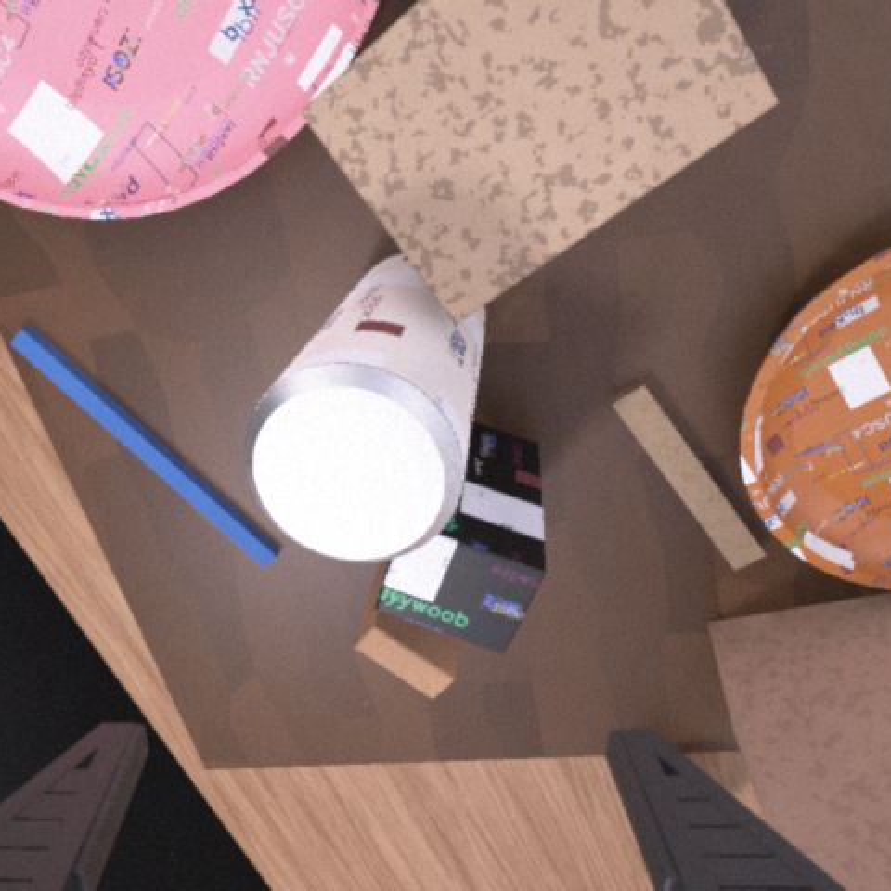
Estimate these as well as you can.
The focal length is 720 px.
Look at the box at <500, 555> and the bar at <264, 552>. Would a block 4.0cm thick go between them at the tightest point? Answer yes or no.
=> yes
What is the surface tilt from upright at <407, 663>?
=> ~89°
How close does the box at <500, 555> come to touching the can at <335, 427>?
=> ~1.2cm
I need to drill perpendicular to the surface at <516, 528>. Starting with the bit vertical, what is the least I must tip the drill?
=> ~90°
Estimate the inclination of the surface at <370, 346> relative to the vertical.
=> ~0°
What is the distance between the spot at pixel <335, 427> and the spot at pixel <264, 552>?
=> ~19.3cm
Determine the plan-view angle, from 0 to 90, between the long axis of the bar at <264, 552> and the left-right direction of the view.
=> ~47°
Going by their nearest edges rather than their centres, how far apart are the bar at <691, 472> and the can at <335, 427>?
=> ~5.6cm
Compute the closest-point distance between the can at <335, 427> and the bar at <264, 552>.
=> ~10.3cm
